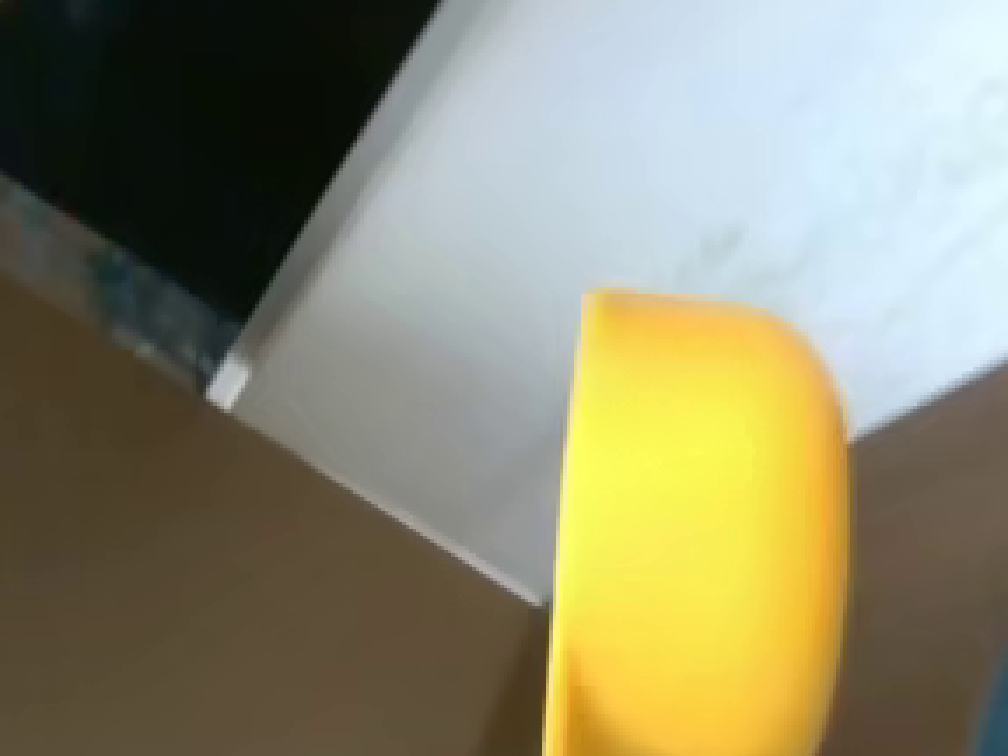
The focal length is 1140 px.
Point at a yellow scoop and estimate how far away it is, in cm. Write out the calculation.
Position in the image: (701, 509)
Edge pixels: (556, 563), (846, 585)
Apparent size = √((846 − 556)² + (585 − 563)²) = 291 px
Physical size ≈ 2.5 cm
Depth = focal length × physical size ÷ apparent size = 1140 × 2.5 ÷ 291 = 9.8 cm
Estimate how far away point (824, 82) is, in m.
0.587
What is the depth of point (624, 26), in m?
0.606
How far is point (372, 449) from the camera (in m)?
1.042
